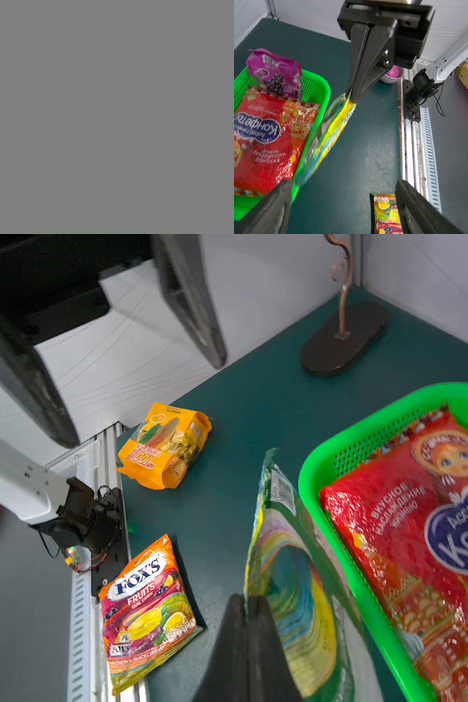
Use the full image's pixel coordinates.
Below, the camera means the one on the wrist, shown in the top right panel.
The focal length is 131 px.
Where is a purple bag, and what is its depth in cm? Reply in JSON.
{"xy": [274, 70], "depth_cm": 36.1}
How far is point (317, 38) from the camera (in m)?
0.64
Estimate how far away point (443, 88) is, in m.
0.66
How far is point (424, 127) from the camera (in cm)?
53.4
